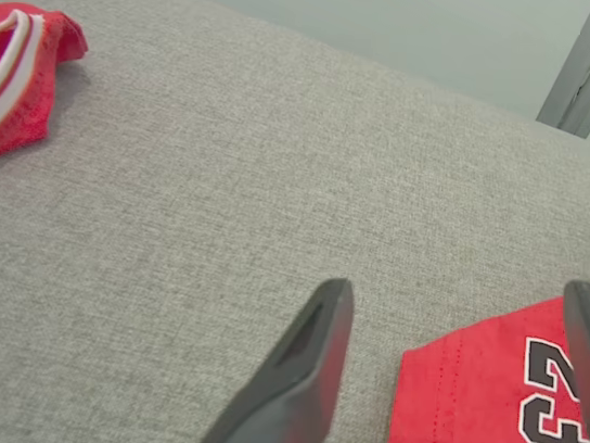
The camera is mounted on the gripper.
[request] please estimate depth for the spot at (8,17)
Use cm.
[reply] 22.7cm
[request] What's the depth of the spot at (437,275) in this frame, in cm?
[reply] 20.2cm
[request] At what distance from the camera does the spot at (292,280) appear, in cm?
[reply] 19.0cm
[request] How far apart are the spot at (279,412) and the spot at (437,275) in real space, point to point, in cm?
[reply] 13.8cm
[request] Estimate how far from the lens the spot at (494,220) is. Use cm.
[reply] 23.5cm
